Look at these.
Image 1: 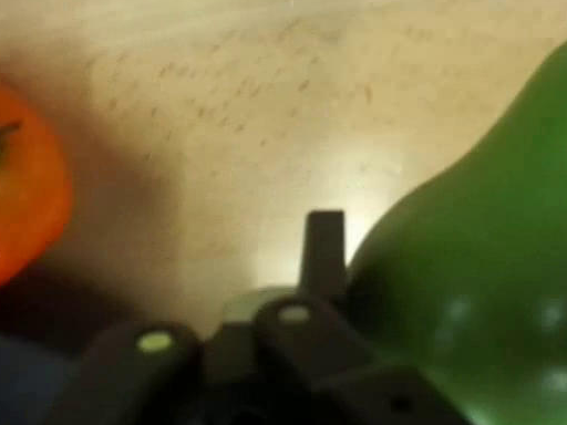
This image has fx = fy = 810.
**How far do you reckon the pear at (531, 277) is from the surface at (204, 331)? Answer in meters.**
0.209

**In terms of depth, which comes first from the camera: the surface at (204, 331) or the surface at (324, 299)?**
surface at (324, 299)

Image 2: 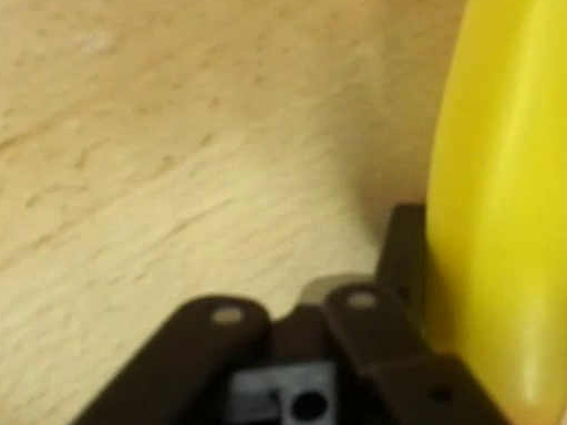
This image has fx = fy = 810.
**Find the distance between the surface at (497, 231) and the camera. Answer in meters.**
0.136

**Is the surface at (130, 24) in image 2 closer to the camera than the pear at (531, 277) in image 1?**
nope

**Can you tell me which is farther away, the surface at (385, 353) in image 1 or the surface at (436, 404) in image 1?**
surface at (385, 353) in image 1

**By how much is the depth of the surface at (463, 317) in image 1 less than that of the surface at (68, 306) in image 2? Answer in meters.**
0.037

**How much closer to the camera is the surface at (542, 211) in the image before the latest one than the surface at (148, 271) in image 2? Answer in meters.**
0.028

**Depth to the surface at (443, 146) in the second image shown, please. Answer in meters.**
0.141

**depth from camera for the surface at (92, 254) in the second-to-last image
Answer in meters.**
0.319

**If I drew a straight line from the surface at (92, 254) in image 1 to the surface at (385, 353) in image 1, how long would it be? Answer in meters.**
0.199

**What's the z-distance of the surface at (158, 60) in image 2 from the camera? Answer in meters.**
0.160

